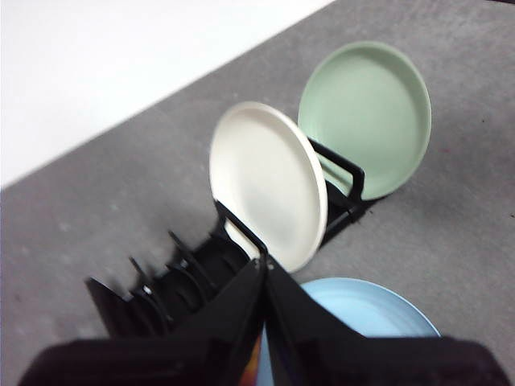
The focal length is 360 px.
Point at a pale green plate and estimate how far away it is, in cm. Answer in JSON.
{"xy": [365, 106], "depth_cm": 49.3}
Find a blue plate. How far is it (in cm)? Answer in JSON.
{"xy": [372, 310], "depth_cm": 39.4}
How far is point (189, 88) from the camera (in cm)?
81.8
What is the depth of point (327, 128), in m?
0.525
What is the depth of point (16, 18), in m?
0.595
